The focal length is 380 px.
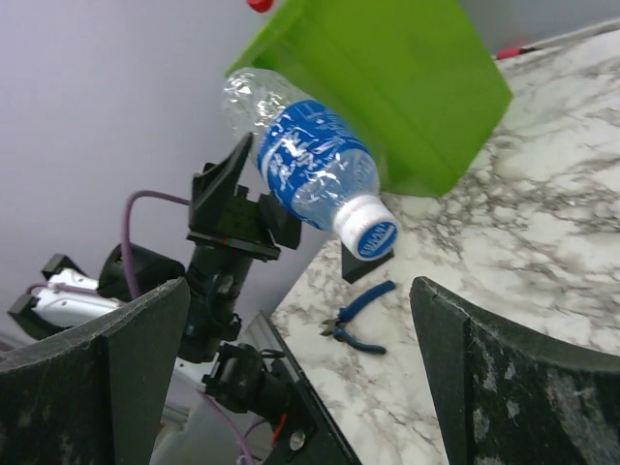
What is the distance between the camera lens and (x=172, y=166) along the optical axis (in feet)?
2.45

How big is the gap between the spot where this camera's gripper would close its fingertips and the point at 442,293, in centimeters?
5.6

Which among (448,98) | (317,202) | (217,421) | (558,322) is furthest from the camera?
(217,421)

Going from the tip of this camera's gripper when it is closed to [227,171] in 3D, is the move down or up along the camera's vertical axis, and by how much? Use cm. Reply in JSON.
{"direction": "up", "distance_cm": 6.8}

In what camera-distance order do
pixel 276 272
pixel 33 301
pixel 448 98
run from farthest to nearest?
pixel 276 272, pixel 448 98, pixel 33 301

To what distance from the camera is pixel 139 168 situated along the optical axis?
2.383 feet

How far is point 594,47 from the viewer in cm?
57.1

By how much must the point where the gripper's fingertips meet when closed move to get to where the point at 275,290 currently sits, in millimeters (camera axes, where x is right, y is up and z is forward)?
(-82, -110, 748)

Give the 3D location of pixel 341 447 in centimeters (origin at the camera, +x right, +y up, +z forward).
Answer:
(3.7, -27.4, 48.8)

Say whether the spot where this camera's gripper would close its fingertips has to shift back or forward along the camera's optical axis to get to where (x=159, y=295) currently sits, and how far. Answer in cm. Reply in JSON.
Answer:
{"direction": "back", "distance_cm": 2.6}

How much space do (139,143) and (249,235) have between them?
51.0 cm

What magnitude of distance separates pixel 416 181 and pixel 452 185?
0.06 metres

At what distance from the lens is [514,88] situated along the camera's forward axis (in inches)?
25.92

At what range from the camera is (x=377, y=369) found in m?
0.52

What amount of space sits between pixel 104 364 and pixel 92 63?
2.423ft

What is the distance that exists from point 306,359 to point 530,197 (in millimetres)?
428

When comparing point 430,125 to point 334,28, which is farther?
point 430,125

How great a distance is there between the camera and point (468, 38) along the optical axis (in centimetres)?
58.1

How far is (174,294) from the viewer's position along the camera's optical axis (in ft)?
0.44

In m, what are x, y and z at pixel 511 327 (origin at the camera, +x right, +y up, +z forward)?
(0.048, -0.022, 0.091)

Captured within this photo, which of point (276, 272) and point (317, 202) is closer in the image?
point (317, 202)

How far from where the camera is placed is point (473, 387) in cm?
9.0

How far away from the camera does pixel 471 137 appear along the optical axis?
61.5 cm

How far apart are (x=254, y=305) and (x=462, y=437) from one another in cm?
82.2

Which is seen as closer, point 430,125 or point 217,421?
point 430,125

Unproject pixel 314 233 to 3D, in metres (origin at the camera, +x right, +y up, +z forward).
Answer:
(0.003, 0.003, 0.895)

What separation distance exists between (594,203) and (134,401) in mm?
493
